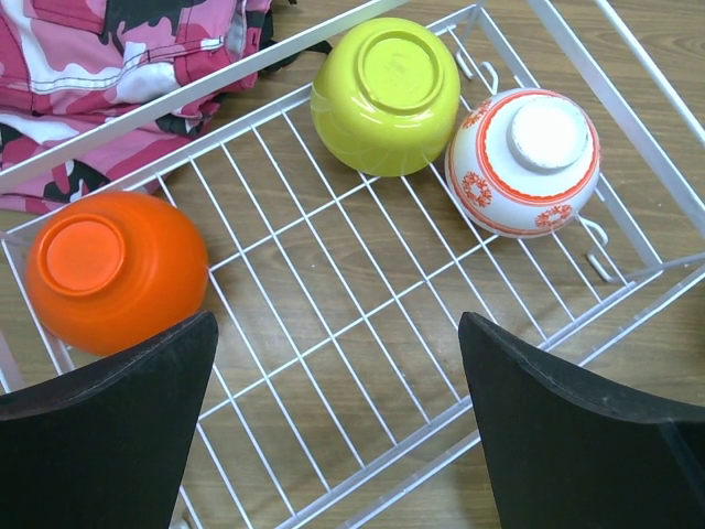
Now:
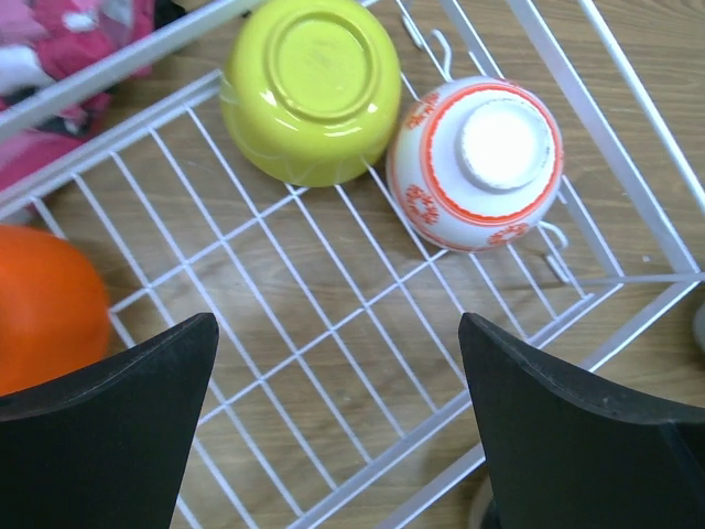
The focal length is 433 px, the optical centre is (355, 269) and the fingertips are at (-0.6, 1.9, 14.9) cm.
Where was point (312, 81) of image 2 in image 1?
[390, 82]
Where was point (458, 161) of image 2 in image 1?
[510, 146]
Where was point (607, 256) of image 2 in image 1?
[646, 246]
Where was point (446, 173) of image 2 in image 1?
[499, 158]
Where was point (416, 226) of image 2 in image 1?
[471, 213]
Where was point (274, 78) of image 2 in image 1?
[361, 77]
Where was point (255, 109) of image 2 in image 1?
[342, 104]
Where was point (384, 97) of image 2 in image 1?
[447, 98]
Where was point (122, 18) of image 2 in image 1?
[236, 47]
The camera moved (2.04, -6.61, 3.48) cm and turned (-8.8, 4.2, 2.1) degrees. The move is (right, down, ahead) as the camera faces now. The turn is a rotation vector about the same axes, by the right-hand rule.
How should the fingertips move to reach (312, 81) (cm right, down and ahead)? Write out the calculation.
In image 1: (390, 82)
Lens distortion: small
Without the rotation = (390, 82) rotated by (8.8, -4.2, -2.1) degrees = (351, -3)
Parallax in y = -3 - 81 = -84 px
Pixels from centre = -3 - 269 = -272 px
Depth = (focal length * move down - pixels from centre * move ahead) / parallax = (433 * (-6.61) - (-272) * 3.48) / (-84) = (-2862.13 - (-946.56)) / (-84) = -1915.57 / (-84) = 22.8 cm
Right of the camera ~ -2.3 cm
Down from the camera ~ -10.0 cm
From the fingertips = (right, down, depth) - fingertips = (-2.3, -10.0, 22.8) - (-0.6, 1.9, 14.9) = (-1.7, -11.9, 7.9) cm
Would the fingertips close on that exact spot? no
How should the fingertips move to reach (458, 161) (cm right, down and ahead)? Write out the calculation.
In image 1: (510, 146)
Lens distortion: small
Without the rotation = (510, 146) rotated by (8.8, -4.2, -2.1) degrees = (477, 69)
Parallax in y = 69 - 161 = -92 px
Pixels from centre = 69 - 269 = -200 px
Depth = (focal length * move down - pixels from centre * move ahead) / parallax = (433 * (-6.61) - (-200) * 3.48) / (-92) = (-2862.13 - (-696)) / (-92) = -2166.13 / (-92) = 23.5 cm
Right of the camera = (x - centre x) * depth / focal length = (458 - 355) * 23.5 / 433 = 5.6 cm
Down from the camera = (y - centre y) * depth / focal length = (161 - 269) * 23.5 / 433 = -5.9 cm
From the fingertips = (right, down, depth) - fingertips = (5.6, -5.9, 23.5) - (-0.6, 1.9, 14.9) = (6.2, -7.8, 8.6) cm
Would the fingertips close on that exact spot? no
